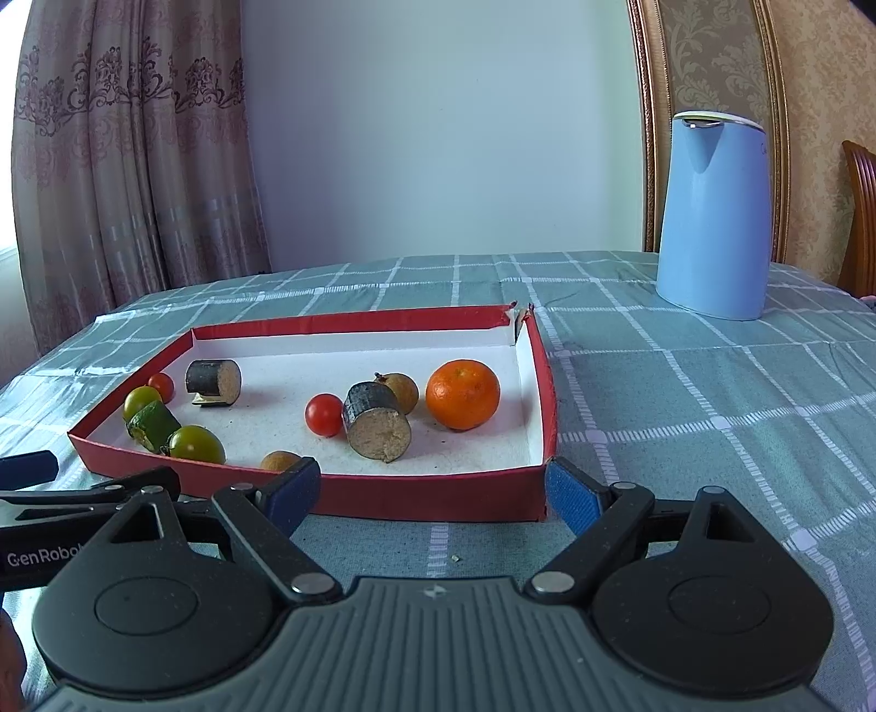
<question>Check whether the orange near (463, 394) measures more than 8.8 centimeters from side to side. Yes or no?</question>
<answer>No</answer>
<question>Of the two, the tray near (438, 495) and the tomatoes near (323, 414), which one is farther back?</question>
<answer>The tomatoes</answer>
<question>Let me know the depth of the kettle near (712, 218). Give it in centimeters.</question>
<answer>34.4 centimeters</answer>
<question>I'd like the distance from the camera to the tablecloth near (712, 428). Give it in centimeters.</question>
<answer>21.5 centimeters</answer>
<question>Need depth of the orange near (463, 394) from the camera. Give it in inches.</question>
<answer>9.1 inches</answer>
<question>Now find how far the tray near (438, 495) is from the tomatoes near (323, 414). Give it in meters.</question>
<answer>0.102 meters</answer>
